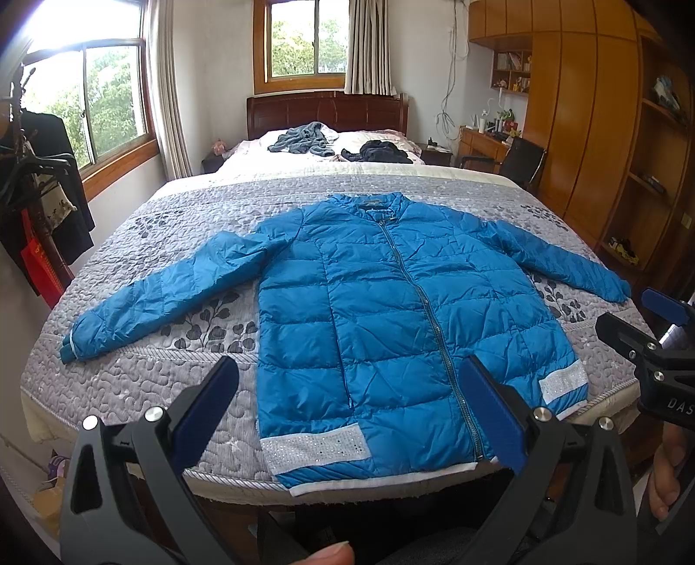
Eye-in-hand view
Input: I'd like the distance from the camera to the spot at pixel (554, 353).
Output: 295 mm
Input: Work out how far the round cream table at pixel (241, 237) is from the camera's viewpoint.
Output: not visible
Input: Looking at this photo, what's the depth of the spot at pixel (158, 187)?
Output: 1792 mm
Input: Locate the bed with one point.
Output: (130, 383)
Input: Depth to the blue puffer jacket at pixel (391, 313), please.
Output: 348 mm
